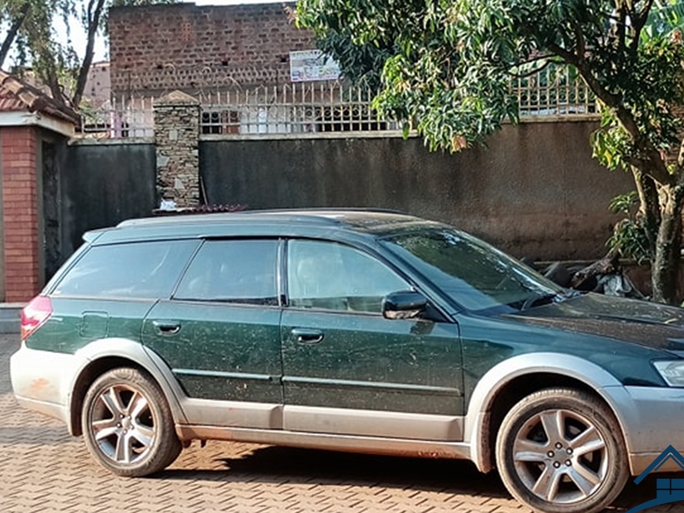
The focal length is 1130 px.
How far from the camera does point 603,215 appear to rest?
1649 cm

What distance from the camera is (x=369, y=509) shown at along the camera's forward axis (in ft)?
21.7

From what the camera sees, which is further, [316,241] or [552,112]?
[552,112]

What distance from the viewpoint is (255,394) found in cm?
710

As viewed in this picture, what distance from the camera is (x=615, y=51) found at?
1198cm

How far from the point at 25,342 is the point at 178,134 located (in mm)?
9368

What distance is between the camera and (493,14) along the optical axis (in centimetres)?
943

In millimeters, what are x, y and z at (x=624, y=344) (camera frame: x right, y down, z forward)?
(1537, 479, 6155)

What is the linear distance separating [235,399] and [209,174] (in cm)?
1041

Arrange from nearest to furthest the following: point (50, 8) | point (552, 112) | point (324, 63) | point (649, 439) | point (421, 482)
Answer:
point (649, 439)
point (421, 482)
point (552, 112)
point (324, 63)
point (50, 8)

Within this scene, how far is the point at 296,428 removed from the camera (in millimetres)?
6984

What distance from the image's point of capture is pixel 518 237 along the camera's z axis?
16.7m

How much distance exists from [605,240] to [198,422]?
10483mm

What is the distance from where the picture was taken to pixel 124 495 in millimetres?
7130

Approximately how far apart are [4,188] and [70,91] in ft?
63.2

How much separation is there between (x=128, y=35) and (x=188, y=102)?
37.6 ft

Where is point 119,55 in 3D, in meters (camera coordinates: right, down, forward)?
(-5.46, -4.94, 27.90)

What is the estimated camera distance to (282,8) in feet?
89.9

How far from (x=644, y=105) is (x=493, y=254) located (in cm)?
509

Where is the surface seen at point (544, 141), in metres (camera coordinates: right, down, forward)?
(2.95, -1.67, 16.54)

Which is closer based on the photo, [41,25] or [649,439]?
[649,439]

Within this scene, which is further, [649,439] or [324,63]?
[324,63]

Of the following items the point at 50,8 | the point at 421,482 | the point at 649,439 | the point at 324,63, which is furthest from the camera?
the point at 50,8
